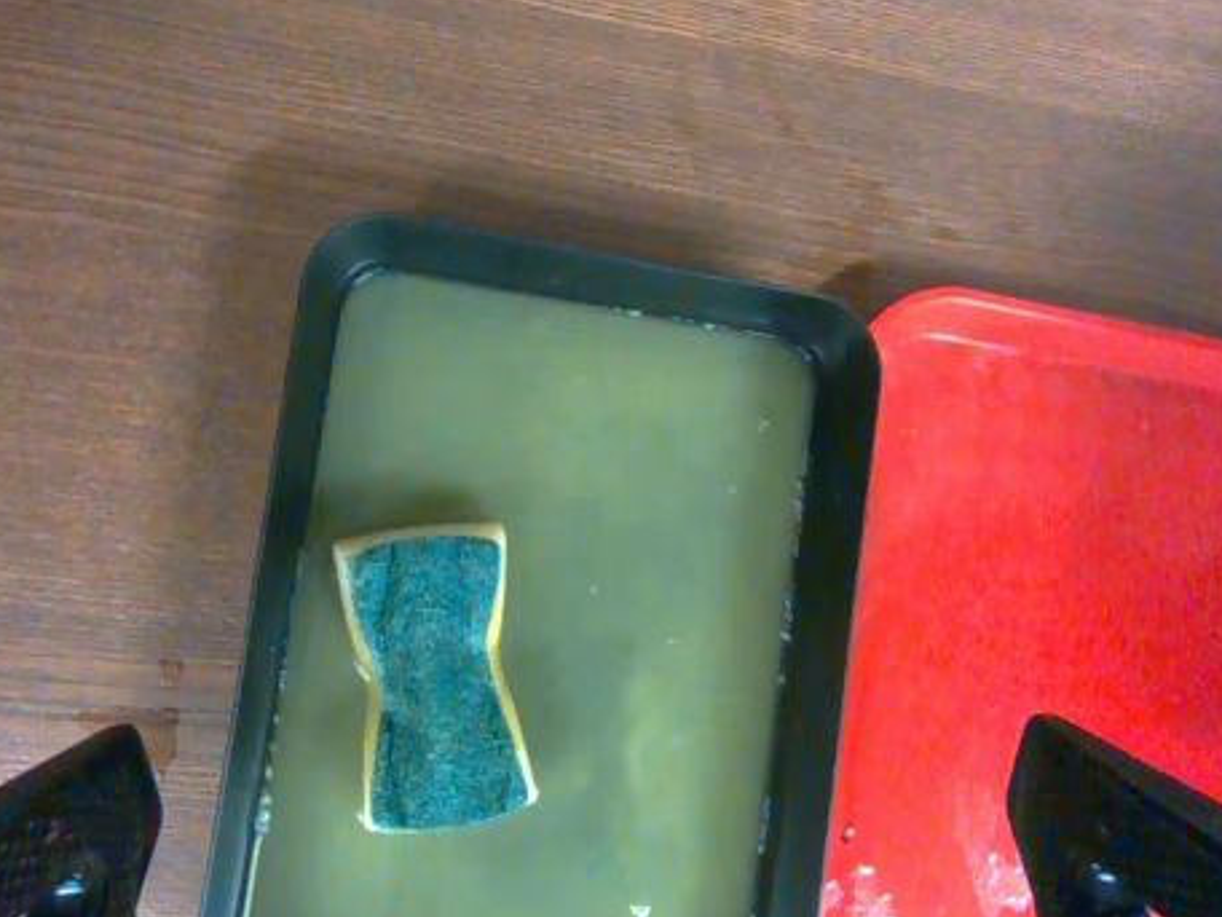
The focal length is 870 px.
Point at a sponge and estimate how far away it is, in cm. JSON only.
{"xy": [446, 770], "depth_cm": 26.7}
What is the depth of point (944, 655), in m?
0.330
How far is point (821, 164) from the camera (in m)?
0.339
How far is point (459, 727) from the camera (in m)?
0.270
